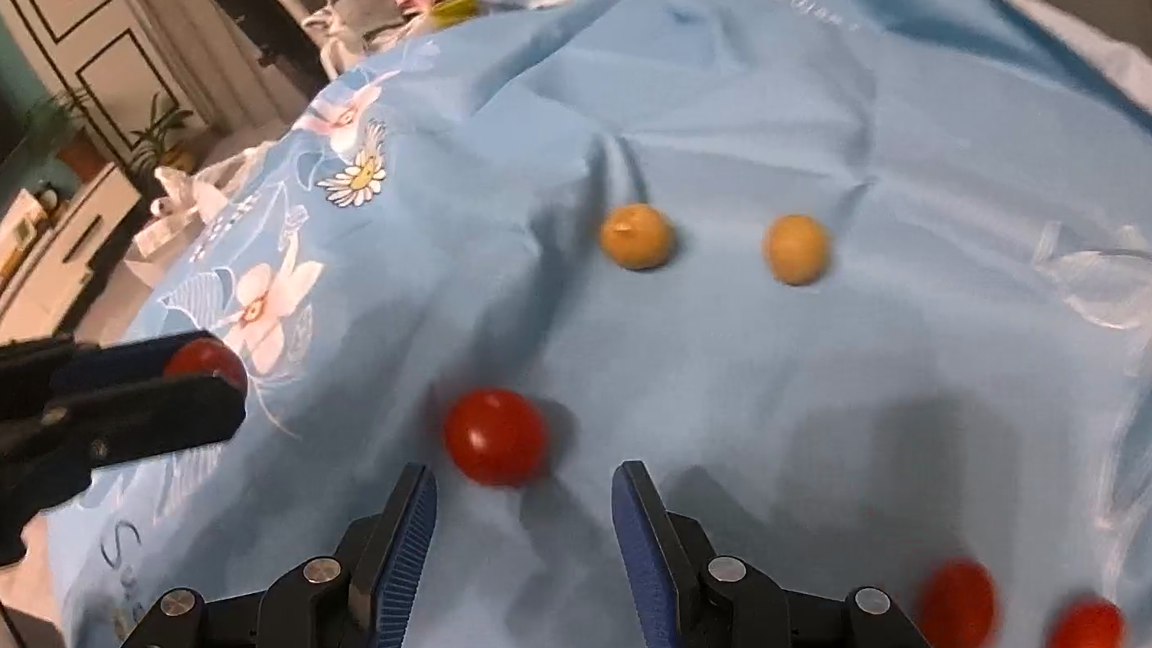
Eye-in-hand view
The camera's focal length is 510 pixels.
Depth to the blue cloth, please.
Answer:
20.3 cm
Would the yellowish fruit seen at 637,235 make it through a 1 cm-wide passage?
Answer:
No
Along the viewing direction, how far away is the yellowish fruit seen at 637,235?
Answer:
18.4 cm
